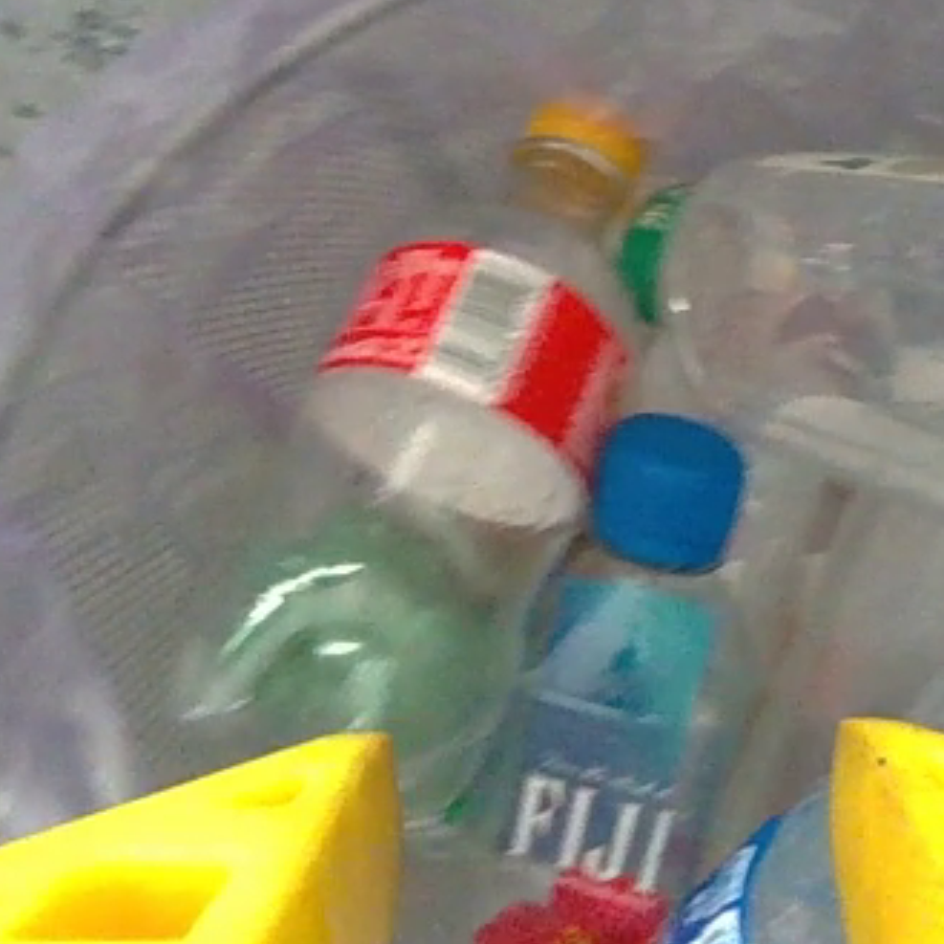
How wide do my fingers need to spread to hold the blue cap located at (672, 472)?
0.03 m.
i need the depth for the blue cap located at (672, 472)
0.23 m.
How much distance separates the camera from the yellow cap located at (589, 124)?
0.26 m.
